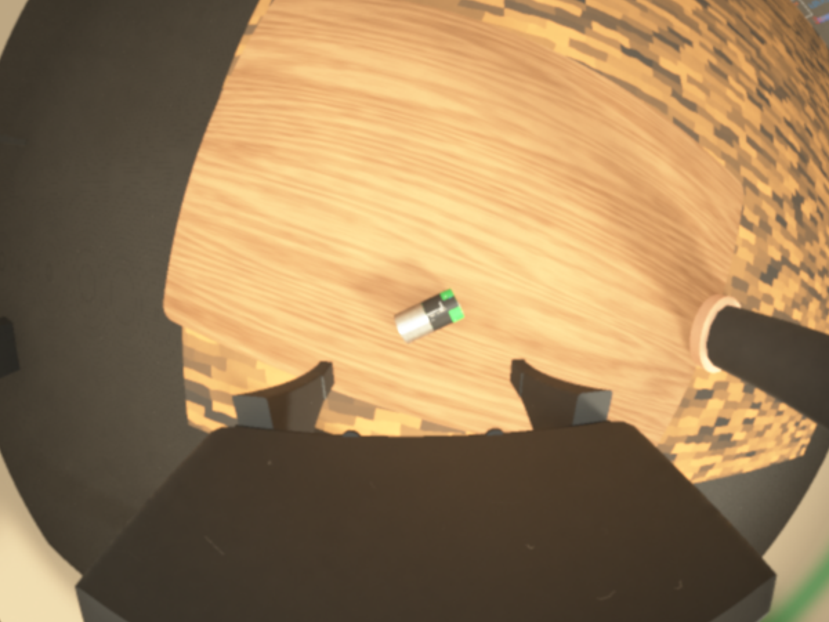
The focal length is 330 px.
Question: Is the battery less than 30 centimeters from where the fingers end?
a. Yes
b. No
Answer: a

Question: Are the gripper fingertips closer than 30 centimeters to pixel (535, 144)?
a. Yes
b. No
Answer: a

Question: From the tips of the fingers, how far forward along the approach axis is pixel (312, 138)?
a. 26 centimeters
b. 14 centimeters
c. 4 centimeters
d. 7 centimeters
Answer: b

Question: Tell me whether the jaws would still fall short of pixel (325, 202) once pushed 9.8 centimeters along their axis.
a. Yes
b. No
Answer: a

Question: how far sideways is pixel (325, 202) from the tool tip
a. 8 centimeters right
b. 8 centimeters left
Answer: b

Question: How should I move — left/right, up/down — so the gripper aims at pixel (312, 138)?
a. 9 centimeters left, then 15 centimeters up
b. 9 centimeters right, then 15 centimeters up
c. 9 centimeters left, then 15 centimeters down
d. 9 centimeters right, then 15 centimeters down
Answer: a

